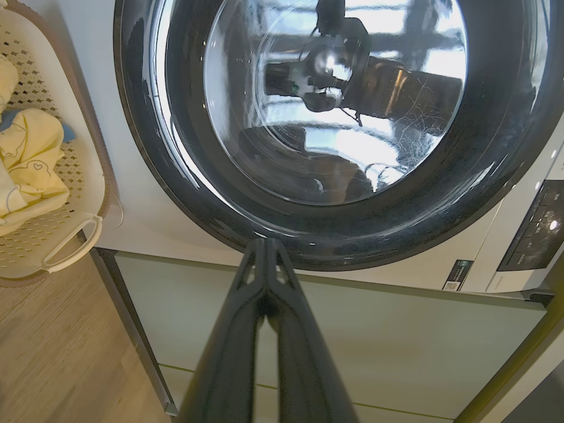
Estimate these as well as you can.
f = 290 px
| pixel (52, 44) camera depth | 32.7 cm. |
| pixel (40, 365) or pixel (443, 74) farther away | Pixel (40, 365). |
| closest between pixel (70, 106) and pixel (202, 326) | Pixel (70, 106). |
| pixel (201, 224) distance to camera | 42.4 cm. |
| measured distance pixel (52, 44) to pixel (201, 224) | 29.8 cm. |
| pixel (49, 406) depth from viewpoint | 52.8 cm. |
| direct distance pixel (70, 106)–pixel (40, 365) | 47.8 cm. |
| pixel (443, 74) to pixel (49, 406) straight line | 86.0 cm. |
